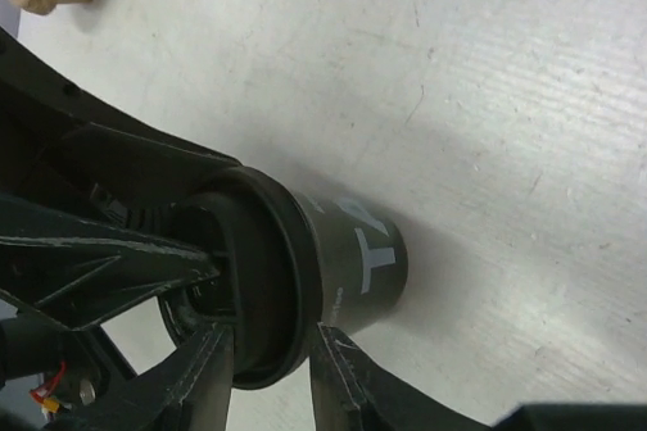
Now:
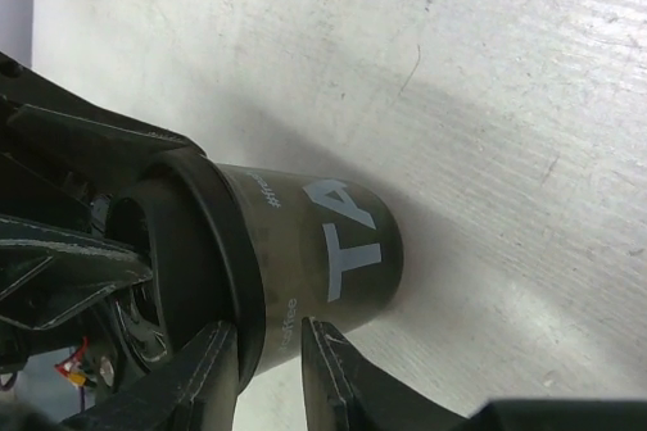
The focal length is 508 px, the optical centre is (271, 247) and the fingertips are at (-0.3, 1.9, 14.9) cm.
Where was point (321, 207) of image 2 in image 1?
[350, 215]
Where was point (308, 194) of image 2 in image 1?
[338, 205]
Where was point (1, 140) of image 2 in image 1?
[47, 153]
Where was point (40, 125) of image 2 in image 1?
[99, 141]
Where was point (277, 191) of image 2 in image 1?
[319, 201]
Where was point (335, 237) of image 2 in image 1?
[364, 240]
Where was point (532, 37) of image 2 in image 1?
[517, 81]
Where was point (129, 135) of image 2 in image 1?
[188, 155]
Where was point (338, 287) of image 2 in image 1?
[368, 281]
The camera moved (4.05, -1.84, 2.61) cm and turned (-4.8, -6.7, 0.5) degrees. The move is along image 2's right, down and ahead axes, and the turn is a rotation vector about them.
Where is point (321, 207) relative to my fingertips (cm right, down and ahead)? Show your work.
In image 1: (350, 215)
Lens distortion: small
With the camera's turn undone = (350, 215) rotated by (4.8, 6.7, -0.5) degrees = (413, 170)
Shift in x = 413 - 321 = 92 px
Pixels from centre = 413 - 271 = 142 px
Depth = (focal length × move right - pixels from centre × move ahead) / shift = (508 × 4.05 - 142 × 2.61) / 92 = (2057.4 - 370.62) / 92 = 1686.78 / 92 = 18.3 cm
Right of the camera = (x - centre x) × depth / focal length = (321 - 271) × 18.3 / 508 = 1.8 cm
Down from the camera = (y - centre y) × depth / focal length = (207 - 247) × 18.3 / 508 = -1.4 cm
Offset = (right, down, depth) - fingertips = (1.8, -1.4, 18.3) - (-0.3, 1.9, 14.9) = (2.1, -3.3, 3.4) cm
Would the fingertips close on that exact spot? no
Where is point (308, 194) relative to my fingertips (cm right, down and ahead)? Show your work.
In image 1: (338, 205)
Lens distortion: small
With the camera's turn undone = (338, 205) rotated by (4.8, 6.7, -0.5) degrees = (400, 159)
Shift in x = 400 - 308 = 92 px
Pixels from centre = 400 - 271 = 129 px
Depth = (focal length × move right - pixels from centre × move ahead) / shift = (508 × 4.05 - 129 × 2.61) / 92 = (2057.4 - 336.69) / 92 = 1720.71 / 92 = 18.7 cm
Right of the camera = (x - centre x) × depth / focal length = (308 - 271) × 18.7 / 508 = 1.4 cm
Down from the camera = (y - centre y) × depth / focal length = (194 - 247) × 18.7 / 508 = -2.0 cm
Offset = (right, down, depth) - fingertips = (1.4, -2.0, 18.7) - (-0.3, 1.9, 14.9) = (1.7, -3.9, 3.8) cm
Would the fingertips close on that exact spot? no
